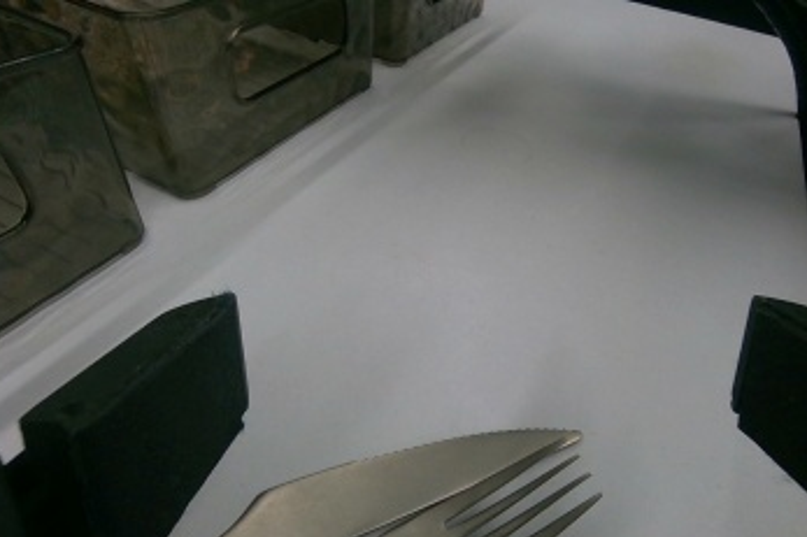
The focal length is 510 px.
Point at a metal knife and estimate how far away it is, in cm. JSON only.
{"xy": [352, 498], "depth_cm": 14.1}
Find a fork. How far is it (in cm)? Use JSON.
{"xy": [436, 535], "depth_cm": 13.7}
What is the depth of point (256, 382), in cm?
16.4
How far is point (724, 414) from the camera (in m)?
0.18
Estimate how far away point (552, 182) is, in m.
0.27
